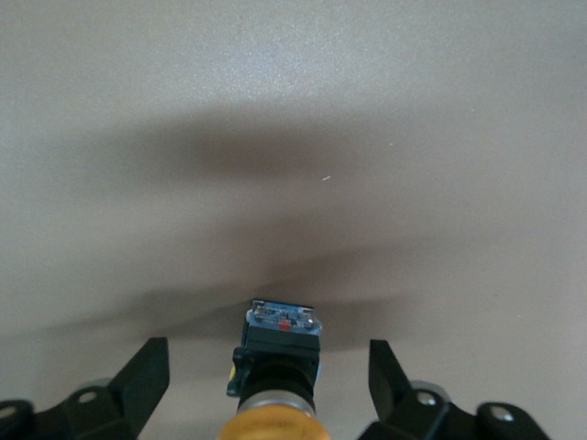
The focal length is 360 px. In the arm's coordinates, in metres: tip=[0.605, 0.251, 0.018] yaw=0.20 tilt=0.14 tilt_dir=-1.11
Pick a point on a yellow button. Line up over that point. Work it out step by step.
Yellow button: at (275, 425)
Going straight down, the gripper lands at: (273, 322)
Gap right in the picture ≈ 0.002 m
Gap up in the picture ≈ 0.012 m (measured parallel to the ground, though from here the point appears below the landing spot)
Picture right, in the arm's axes = (cos(yaw), sin(yaw)) = (cos(0.20), sin(0.20)) = (0.980, 0.199)
Picture up, in the arm's axes = (-sin(yaw), cos(yaw)) = (-0.199, 0.980)
Move = gap right × picture right + gap up × picture up = 0.002 × (0.980, 0.199) + 0.012 × (-0.199, 0.980) = (0.000, 0.012) m
New position = tip + move = (0.605, 0.251) + (0.000, 0.012) = (0.605, 0.263) m
Distance to move = √(0.000² + 0.012²) = 0.012 m
Lined up to begin with (within 0.02 m)? 0.012 < 0.02, so yes
